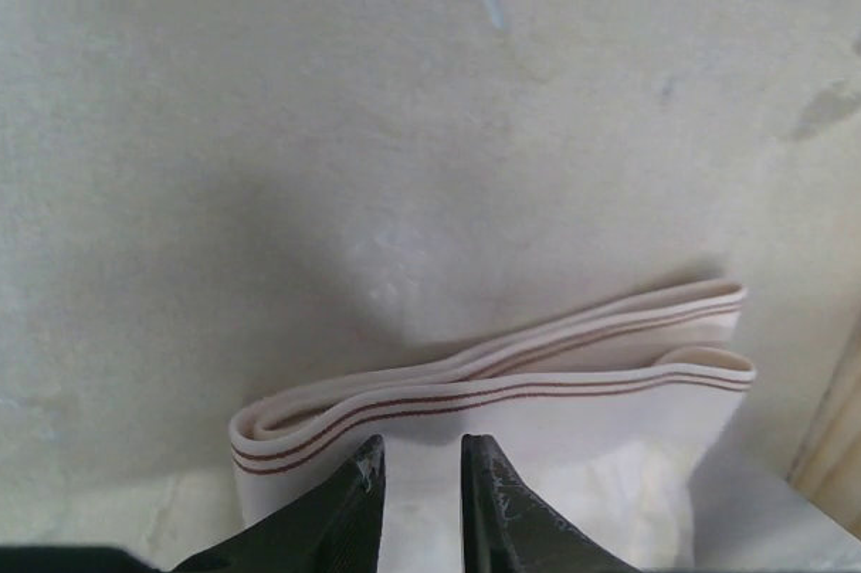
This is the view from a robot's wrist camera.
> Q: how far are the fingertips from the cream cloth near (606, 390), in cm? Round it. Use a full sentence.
The distance from the fingertips to the cream cloth is 7 cm.
